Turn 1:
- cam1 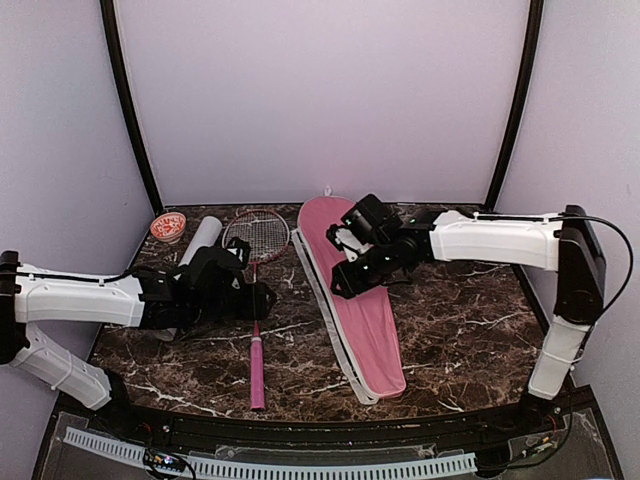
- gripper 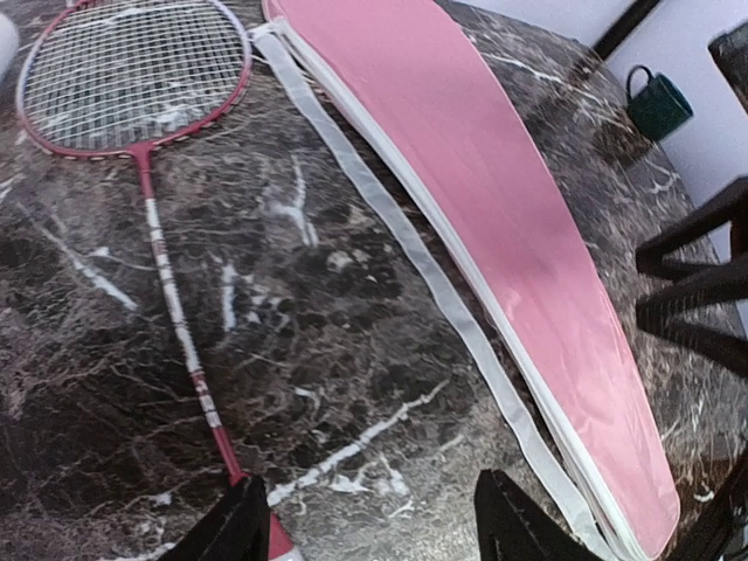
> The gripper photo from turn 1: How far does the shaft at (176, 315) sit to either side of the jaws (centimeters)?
The side-to-side move that centers the gripper on the shaft at (176, 315) is 9.9 centimeters to the left.
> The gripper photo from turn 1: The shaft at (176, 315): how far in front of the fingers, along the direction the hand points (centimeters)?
In the gripper's forward direction, the gap from the tips to the shaft at (176, 315) measures 10.3 centimeters.
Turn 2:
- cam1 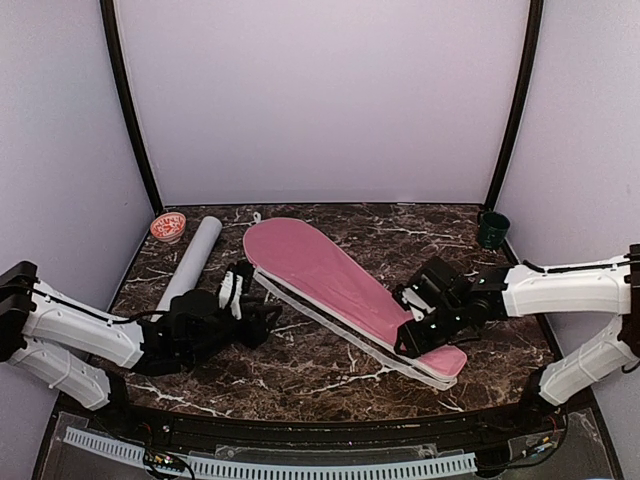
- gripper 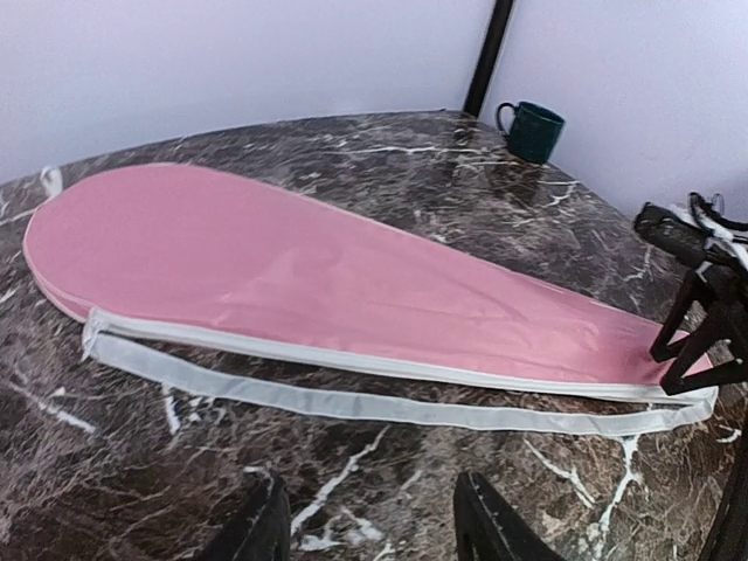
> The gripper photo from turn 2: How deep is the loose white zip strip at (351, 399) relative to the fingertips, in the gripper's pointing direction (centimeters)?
Along where the gripper points, the separation between its tips and the loose white zip strip at (351, 399) is 13.7 centimeters.
